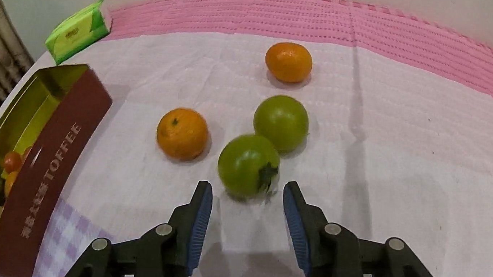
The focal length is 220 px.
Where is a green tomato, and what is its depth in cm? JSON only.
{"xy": [249, 161], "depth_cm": 11.5}
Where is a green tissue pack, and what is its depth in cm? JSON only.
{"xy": [87, 26], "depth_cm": 29.2}
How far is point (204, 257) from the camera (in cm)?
11.3
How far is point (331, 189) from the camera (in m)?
0.13
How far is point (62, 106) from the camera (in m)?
0.14
